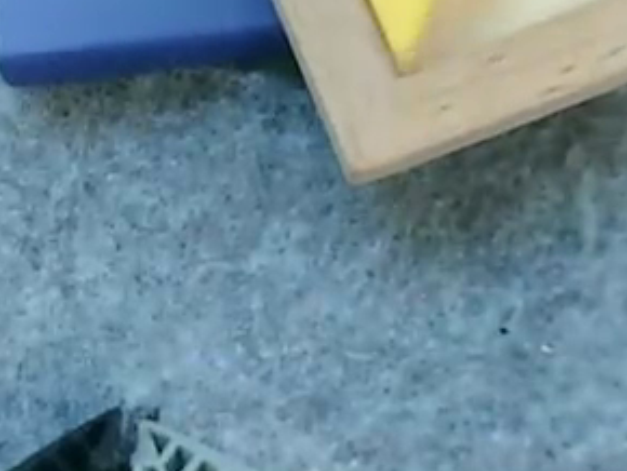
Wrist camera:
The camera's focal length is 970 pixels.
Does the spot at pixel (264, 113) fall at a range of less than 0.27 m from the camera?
yes
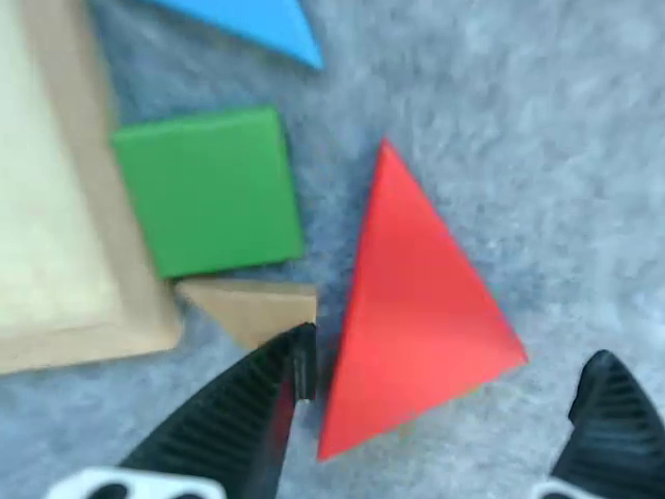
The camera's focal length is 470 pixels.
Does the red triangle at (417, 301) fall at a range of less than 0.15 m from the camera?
yes
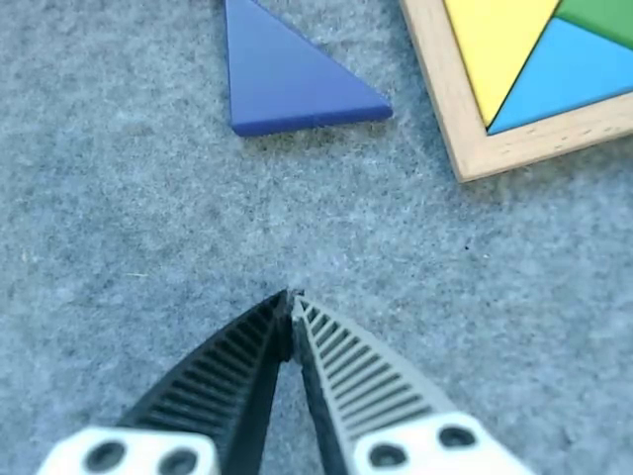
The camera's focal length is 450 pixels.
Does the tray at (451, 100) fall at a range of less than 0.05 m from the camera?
no
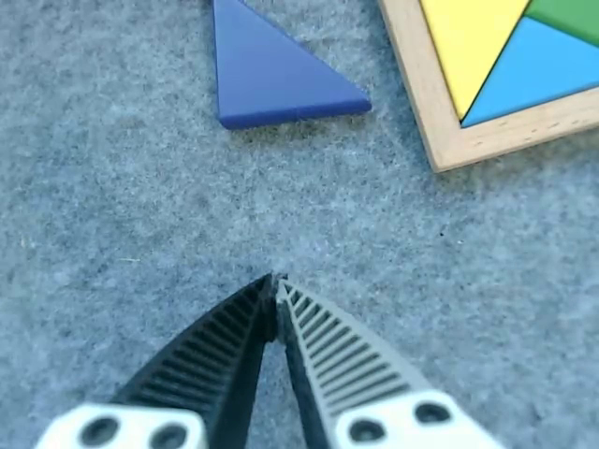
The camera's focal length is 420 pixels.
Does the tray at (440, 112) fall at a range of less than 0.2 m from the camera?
yes
